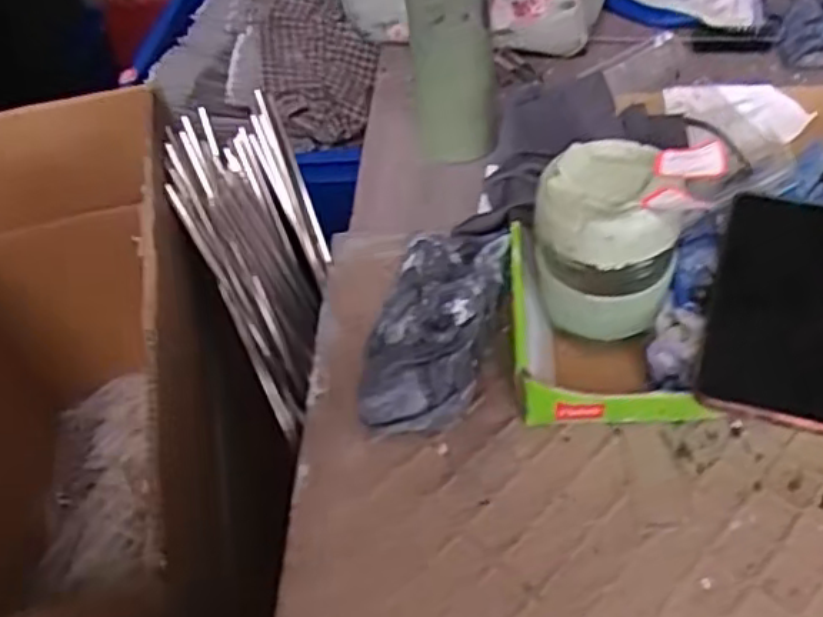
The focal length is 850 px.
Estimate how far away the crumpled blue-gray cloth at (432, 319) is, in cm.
52.1
